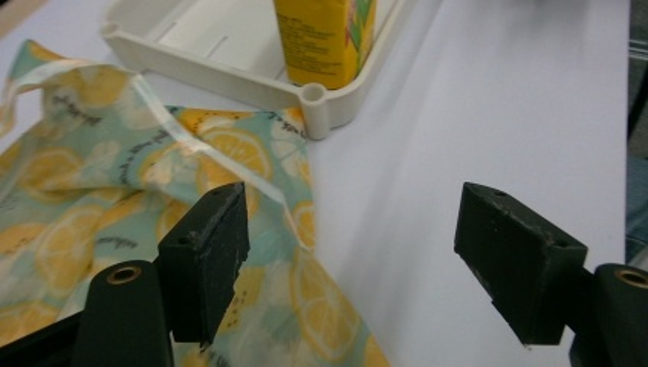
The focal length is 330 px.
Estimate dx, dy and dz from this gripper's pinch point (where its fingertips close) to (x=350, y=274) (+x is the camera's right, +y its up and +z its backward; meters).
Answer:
(0.004, -0.042, -0.064)

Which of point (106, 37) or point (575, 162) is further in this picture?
point (106, 37)

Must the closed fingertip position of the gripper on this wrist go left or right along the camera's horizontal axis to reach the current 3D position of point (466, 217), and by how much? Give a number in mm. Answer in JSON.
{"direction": "right", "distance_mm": 31}

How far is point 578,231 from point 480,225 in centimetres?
13.4

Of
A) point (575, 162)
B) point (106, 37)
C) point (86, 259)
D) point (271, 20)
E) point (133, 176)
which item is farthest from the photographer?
point (271, 20)

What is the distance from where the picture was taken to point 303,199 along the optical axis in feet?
0.60

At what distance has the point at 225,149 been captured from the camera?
0.584 ft

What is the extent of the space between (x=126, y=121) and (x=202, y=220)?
13.5 cm

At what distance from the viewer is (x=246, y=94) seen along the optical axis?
21.8cm

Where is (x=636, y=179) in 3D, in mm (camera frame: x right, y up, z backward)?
(289, 3, -302)

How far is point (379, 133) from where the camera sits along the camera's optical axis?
218 millimetres

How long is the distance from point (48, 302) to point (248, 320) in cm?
12.8

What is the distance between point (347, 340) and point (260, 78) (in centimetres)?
15.0

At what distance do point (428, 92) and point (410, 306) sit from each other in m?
0.15

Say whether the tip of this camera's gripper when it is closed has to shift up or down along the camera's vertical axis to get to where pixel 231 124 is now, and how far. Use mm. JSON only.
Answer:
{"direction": "up", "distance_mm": 40}

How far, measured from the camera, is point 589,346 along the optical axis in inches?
2.41

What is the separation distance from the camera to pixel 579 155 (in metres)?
0.20

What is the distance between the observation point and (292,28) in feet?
0.57

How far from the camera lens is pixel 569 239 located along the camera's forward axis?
0.07 meters

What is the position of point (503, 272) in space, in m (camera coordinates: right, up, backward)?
(0.044, -0.022, -0.079)

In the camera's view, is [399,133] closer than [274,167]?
No

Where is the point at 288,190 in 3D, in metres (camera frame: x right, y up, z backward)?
(-0.019, -0.004, -0.180)

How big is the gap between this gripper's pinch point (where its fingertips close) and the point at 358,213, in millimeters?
81

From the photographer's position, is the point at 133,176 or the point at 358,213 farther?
the point at 358,213

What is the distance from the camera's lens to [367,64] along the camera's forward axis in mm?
197

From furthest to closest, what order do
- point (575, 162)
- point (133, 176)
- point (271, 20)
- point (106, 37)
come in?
point (271, 20)
point (106, 37)
point (575, 162)
point (133, 176)

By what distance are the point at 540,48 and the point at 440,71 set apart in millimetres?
79
